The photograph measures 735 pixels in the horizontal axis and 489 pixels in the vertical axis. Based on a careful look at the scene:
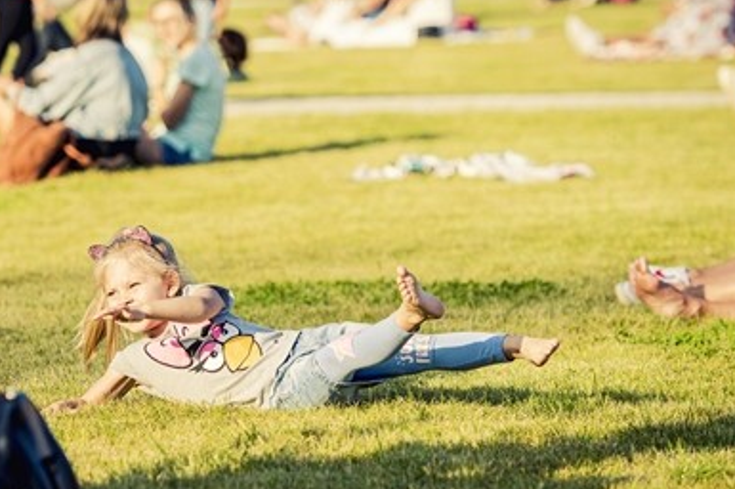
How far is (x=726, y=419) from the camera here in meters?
6.62

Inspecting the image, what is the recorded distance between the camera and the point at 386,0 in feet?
87.4

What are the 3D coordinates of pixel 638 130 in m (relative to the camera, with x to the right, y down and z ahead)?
(2.30, -0.96, 16.47)

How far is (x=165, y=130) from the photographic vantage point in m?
14.7

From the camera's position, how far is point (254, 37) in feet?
90.2

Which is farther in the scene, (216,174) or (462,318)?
(216,174)

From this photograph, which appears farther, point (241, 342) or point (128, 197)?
point (128, 197)

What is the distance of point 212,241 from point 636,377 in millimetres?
4568

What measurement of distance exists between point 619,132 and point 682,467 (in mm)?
10643

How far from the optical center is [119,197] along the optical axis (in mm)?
13065

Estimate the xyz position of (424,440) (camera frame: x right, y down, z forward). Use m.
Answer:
(0.18, 0.63, 6.24)

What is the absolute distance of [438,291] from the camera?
945 centimetres

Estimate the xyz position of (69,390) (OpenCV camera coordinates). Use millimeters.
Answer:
(-1131, 555, 7297)

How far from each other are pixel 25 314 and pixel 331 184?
4.71 m

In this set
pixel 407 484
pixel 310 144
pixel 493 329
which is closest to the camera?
pixel 407 484

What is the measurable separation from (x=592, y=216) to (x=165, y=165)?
3.77 metres

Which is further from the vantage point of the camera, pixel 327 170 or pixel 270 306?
pixel 327 170

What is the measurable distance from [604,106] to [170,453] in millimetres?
12927

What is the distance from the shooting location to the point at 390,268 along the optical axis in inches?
413

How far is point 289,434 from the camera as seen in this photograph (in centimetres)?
630

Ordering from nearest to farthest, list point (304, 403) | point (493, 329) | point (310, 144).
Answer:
point (304, 403)
point (493, 329)
point (310, 144)

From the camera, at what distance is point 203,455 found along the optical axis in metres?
6.00

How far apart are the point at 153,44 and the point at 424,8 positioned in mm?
10087
